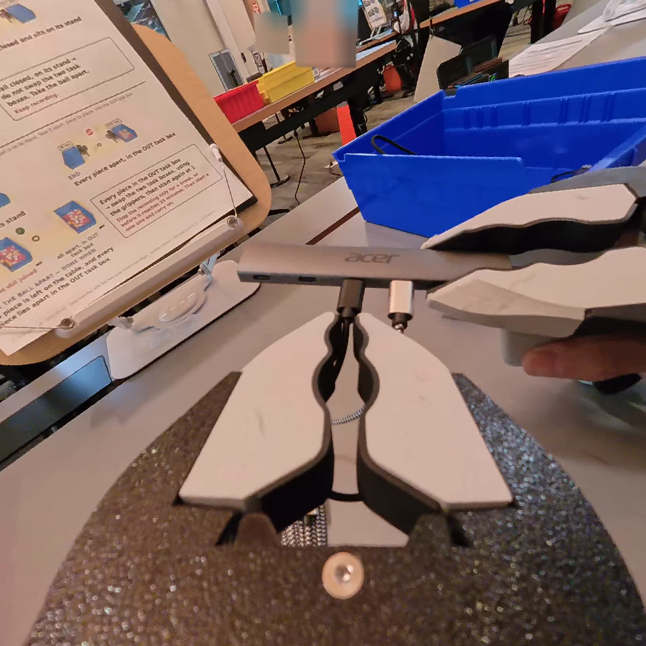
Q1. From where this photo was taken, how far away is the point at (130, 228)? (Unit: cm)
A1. Depth: 36.8cm.

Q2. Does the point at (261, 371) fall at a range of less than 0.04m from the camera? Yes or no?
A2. No

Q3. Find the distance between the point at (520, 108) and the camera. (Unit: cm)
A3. 42.6cm from the camera.

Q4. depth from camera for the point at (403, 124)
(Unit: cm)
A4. Estimated at 50.3cm.

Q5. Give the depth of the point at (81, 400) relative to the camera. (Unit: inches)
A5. I'd estimate 17.1in.

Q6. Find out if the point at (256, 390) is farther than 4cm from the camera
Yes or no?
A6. Yes

